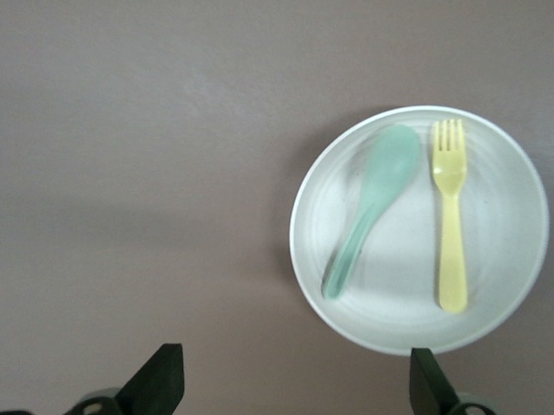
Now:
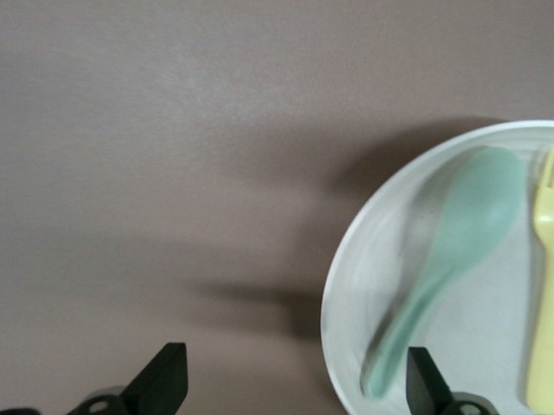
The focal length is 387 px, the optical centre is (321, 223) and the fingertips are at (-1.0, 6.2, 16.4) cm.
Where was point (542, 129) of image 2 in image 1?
[427, 111]
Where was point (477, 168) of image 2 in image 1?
[387, 138]
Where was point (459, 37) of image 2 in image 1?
[374, 54]
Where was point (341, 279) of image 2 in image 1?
[303, 217]
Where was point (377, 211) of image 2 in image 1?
[323, 171]
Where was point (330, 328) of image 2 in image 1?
[298, 250]
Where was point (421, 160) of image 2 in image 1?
[348, 133]
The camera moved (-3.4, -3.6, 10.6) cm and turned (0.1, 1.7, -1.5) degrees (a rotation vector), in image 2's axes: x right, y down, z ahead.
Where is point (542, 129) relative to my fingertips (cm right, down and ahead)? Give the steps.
In image 1: (427, 111)
Lens distortion: small
Without the rotation = (427, 111) rotated by (-0.1, -1.7, 1.5) degrees = (418, 115)
Parallax in x = 418 - 542 = -124 px
Pixels from centre = 418 - 321 = 97 px
Depth = (focal length × move right - pixels from centre × move ahead) / parallax = (387 × (-3.4) - 97 × 10.6) / (-124) = (-1315.8 - 1028.2) / (-124) = -2344 / (-124) = 18.9 cm
Right of the camera = (x - centre x) × depth / focal length = (542 - 321) × 18.9 / 387 = 10.8 cm
Down from the camera = (y - centre y) × depth / focal length = (129 - 223) × 18.9 / 387 = -4.6 cm
From the fingertips = (right, down, depth) - fingertips = (10.8, -4.6, 18.9) - (-1.0, 6.2, 16.4) = (11.8, -10.8, 2.5) cm
Between the fingers? no
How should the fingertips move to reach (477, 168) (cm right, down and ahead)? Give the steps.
In image 1: (387, 138)
Lens distortion: small
Without the rotation = (387, 138) rotated by (-0.1, -1.7, 1.5) degrees = (377, 141)
Parallax in x = 377 - 477 = -100 px
Pixels from centre = 377 - 321 = 56 px
Depth = (focal length × move right - pixels from centre × move ahead) / parallax = (387 × (-3.4) - 56 × 10.6) / (-100) = (-1315.8 - 593.6) / (-100) = -1909.4 / (-100) = 19.1 cm
Right of the camera = (x - centre x) × depth / focal length = (477 - 321) × 19.1 / 387 = 7.7 cm
Down from the camera = (y - centre y) × depth / focal length = (168 - 223) × 19.1 / 387 = -2.7 cm
From the fingertips = (right, down, depth) - fingertips = (7.7, -2.7, 19.1) - (-1.0, 6.2, 16.4) = (8.7, -8.9, 2.7) cm
Between the fingers? no
